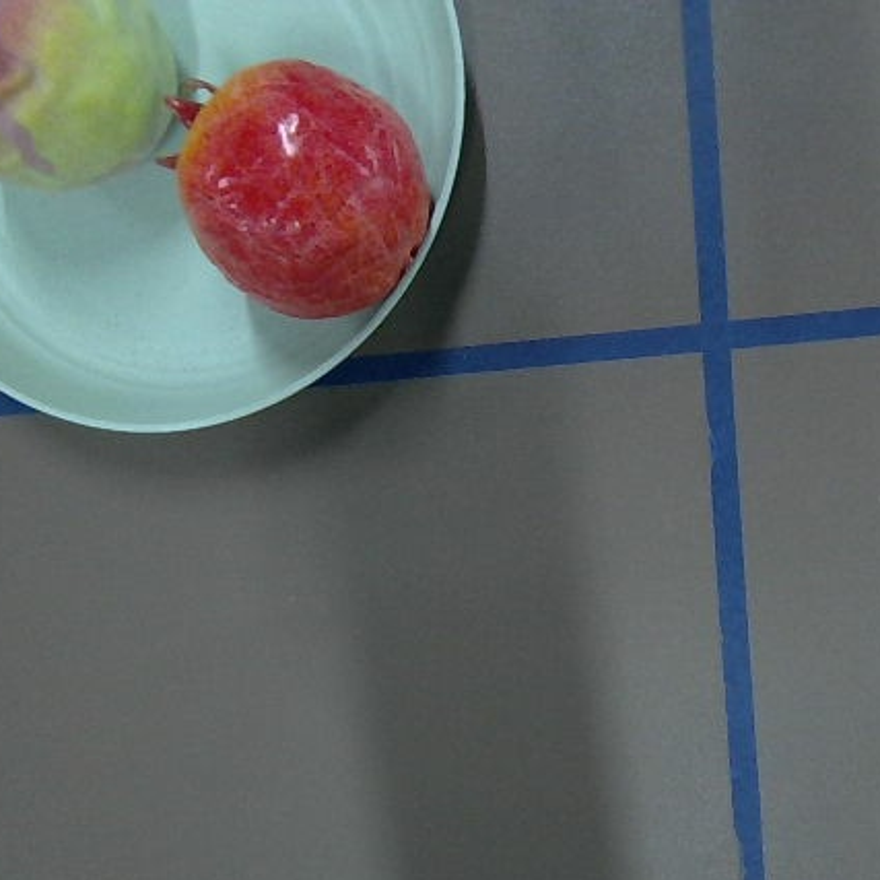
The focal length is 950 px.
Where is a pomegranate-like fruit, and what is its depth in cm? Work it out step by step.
Pixel: (303, 190)
Edges: (264, 61), (336, 313)
Span in pixels = √((336 - 264)² + (313 - 61)²) = 262 px
True span ≈ 7.8 cm
Depth = focal length · true span / span in pixels = 950 · 7.8 / 262 = 28.3 cm
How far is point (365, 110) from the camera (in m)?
0.30
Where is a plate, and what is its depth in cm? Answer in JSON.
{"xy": [79, 297], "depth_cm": 36.0}
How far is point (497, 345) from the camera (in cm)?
35.3
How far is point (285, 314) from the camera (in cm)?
31.9
